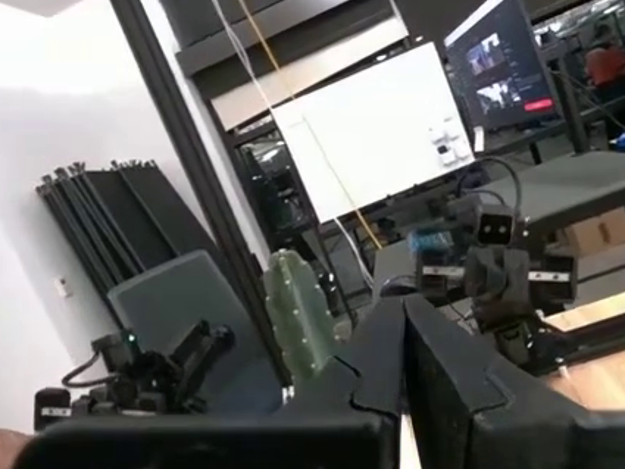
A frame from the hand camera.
From the viewpoint of this photo, the spot at pixel [418, 135] is 3.38 metres away.
The segment joining the spot at pixel [87, 206] and the spot at pixel [624, 88] has a length of 3.64 metres.
Comparing how far the spot at pixel [240, 119] and the spot at pixel [87, 206] are from the camera, the nearer is the spot at pixel [87, 206].
The picture puts the spot at pixel [172, 284] at a depth of 2.18 metres.
The distance from the camera to the spot at pixel [33, 369] is 2.86 metres.
The range from the camera to the spot at pixel [624, 88] is 3.13 metres.
